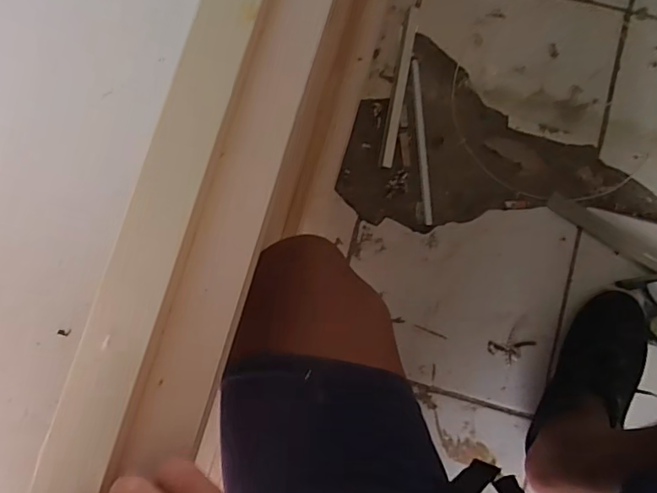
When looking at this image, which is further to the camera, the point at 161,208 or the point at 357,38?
the point at 357,38

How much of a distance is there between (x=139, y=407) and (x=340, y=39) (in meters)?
0.555

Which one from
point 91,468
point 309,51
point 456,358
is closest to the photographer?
point 91,468

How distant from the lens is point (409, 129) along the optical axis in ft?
2.438

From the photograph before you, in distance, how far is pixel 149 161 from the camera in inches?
12.47

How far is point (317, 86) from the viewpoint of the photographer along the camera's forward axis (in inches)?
26.62

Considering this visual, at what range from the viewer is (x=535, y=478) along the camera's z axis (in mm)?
619

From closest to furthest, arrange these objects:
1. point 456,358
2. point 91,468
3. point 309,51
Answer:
point 91,468
point 309,51
point 456,358

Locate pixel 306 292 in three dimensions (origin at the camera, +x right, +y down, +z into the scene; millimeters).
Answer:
(-21, 45, 488)

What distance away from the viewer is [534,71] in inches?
29.39

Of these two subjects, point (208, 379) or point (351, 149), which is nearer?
point (208, 379)

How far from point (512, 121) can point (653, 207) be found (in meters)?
0.228

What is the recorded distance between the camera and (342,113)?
27.67 inches

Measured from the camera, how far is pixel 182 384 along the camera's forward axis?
0.314 metres

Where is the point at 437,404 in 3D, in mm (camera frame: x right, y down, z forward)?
(147, 214, 678)

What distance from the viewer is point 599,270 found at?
0.686 m

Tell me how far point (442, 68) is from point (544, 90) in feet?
0.498

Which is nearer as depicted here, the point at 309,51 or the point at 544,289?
the point at 309,51

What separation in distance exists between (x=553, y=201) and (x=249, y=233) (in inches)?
21.26

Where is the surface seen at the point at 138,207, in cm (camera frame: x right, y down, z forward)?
(-11.7, -2.4, 31.0)

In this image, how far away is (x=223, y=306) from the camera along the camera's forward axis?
31.9 cm

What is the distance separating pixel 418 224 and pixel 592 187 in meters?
0.254
